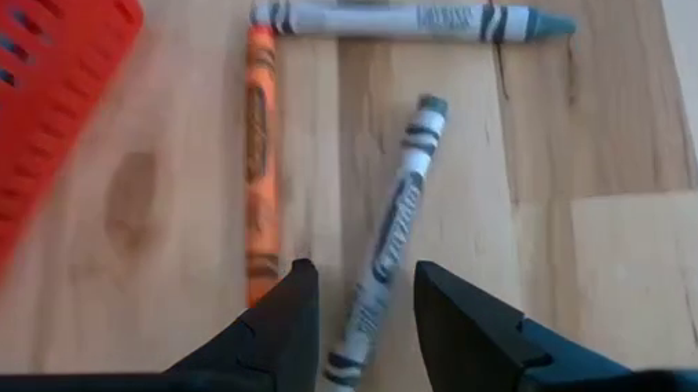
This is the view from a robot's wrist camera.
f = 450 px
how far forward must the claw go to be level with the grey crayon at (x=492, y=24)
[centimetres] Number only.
3.5
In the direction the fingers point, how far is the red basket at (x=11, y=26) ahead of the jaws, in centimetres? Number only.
1.7
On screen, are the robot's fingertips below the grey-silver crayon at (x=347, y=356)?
nope
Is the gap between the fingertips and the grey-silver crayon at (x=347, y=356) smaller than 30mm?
yep
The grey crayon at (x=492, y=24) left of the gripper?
nope
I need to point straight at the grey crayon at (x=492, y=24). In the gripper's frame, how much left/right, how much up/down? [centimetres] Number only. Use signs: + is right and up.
[3.3, 5.9]
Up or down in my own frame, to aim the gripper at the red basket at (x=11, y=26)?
up
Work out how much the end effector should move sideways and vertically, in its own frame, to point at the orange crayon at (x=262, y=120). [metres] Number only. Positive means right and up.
[-0.030, 0.033]
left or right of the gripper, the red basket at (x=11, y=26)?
left
